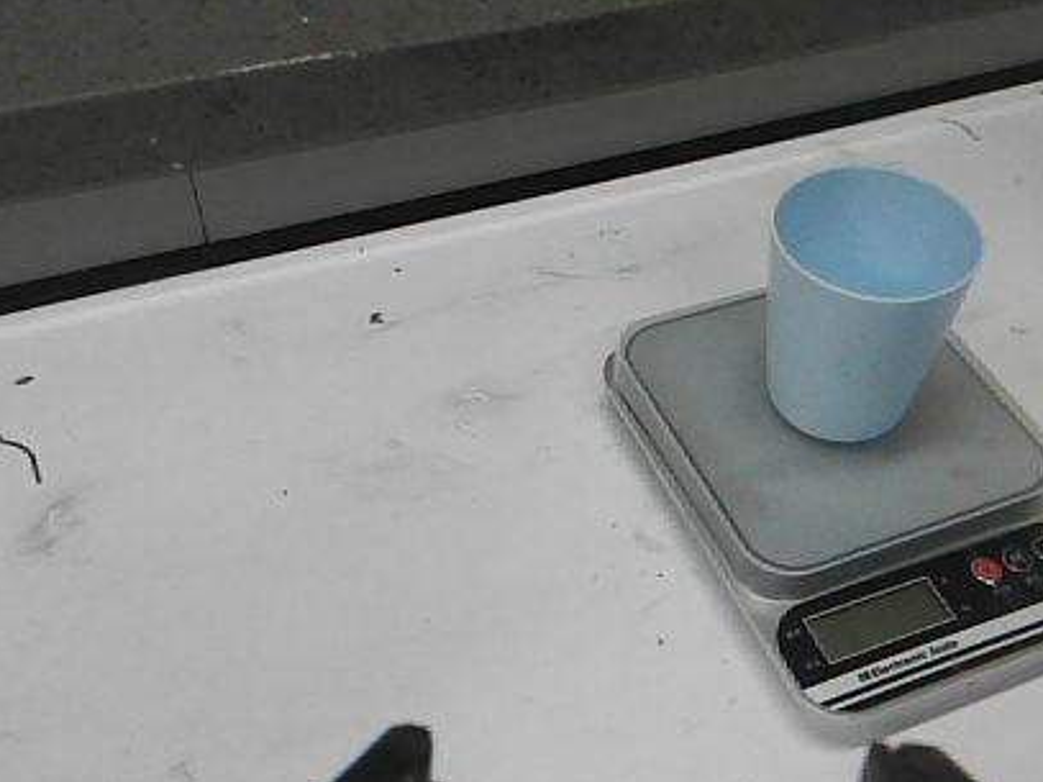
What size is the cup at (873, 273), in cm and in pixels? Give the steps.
Actual size ≈ 9.9 cm
Opposite edges: (860, 438), (882, 170)
Apparent size = √((882 - 860)² + (438 - 170)²) = 269 px
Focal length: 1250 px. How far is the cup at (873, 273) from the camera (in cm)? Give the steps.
Depth = focal length × actual size / apparent size = 1250 × 9.9 / 269 = 46.0 cm
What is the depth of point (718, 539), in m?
0.470
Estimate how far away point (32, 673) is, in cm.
44.0
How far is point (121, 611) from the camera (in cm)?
46.0
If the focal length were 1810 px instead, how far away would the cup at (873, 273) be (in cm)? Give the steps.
Depth = focal length × actual size / apparent size = 1810 × 9.9 / 269 = 66.6 cm
